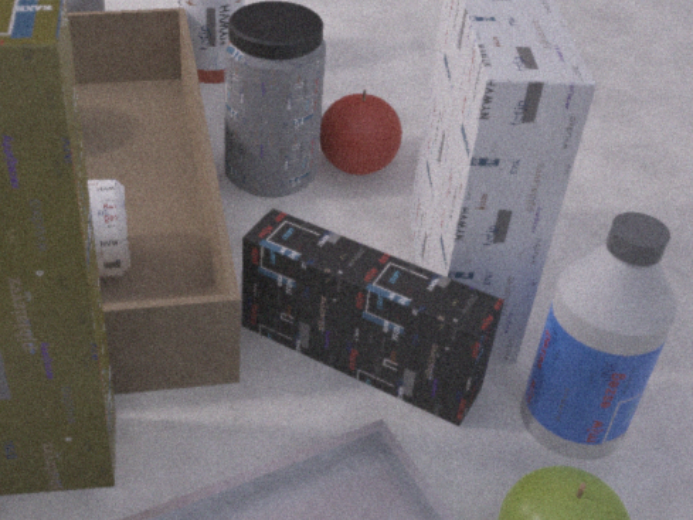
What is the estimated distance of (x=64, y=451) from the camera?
50.5cm

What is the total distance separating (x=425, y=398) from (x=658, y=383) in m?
0.16

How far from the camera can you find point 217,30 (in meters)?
0.85

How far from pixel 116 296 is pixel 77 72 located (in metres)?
0.31

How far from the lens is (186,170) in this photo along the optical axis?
773 millimetres

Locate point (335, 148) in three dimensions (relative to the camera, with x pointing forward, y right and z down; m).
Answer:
(0.758, -0.010, -0.092)

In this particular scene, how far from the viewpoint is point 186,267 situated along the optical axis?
680 millimetres

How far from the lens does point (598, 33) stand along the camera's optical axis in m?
1.03

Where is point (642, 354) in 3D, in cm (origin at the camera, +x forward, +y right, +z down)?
(52.5, 16.2, 5.2)

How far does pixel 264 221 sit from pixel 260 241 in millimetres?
21

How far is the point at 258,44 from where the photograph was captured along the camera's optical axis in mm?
666

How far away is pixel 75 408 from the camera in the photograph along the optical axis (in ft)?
1.59

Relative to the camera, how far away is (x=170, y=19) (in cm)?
84.5

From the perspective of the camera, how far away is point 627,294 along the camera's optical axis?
20.04 inches

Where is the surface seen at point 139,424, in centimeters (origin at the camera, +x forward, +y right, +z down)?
(57.0, -12.9, 10.3)
